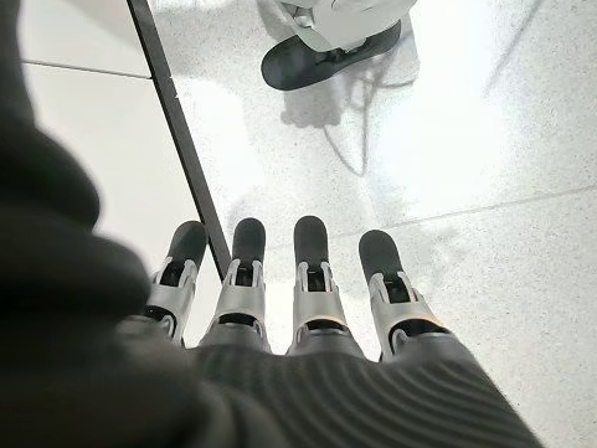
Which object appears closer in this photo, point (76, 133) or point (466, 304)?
point (76, 133)

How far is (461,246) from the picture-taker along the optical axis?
54.7 centimetres

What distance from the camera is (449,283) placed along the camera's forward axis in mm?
562

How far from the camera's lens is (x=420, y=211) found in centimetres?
54.9

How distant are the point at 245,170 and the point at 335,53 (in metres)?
0.20

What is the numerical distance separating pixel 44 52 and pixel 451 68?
1.535 ft

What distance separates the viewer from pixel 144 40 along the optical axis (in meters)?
0.51

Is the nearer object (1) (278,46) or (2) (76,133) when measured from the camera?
(2) (76,133)

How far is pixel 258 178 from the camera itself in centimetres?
57.6

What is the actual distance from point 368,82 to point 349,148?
0.09 m

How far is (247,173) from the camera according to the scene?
576 millimetres

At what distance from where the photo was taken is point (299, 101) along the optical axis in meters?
0.55

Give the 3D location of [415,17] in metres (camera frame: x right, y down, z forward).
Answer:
(0.144, -0.259, 0.497)

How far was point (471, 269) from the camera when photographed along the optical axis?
0.55m

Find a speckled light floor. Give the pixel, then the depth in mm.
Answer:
(555, 98), 481 mm

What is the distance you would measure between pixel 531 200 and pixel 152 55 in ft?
1.79

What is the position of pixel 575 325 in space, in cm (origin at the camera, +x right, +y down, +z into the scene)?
(36.3, 13.6, 53.4)

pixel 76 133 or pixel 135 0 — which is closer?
pixel 76 133
